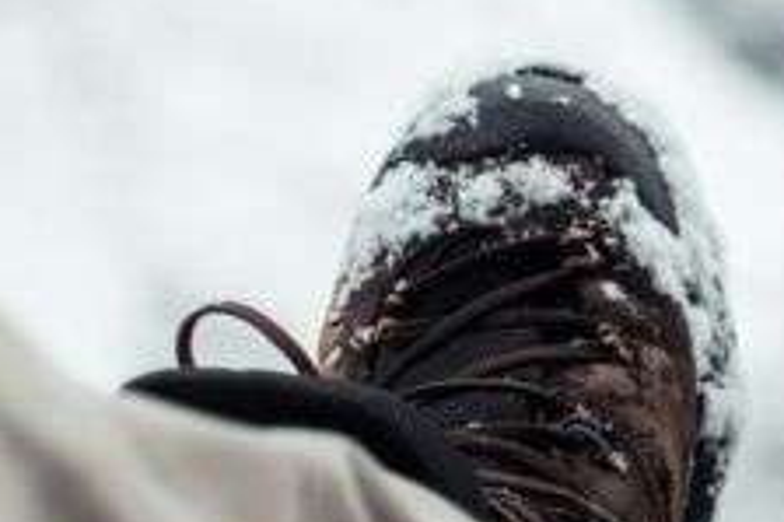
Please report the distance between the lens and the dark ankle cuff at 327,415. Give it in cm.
93.1 cm

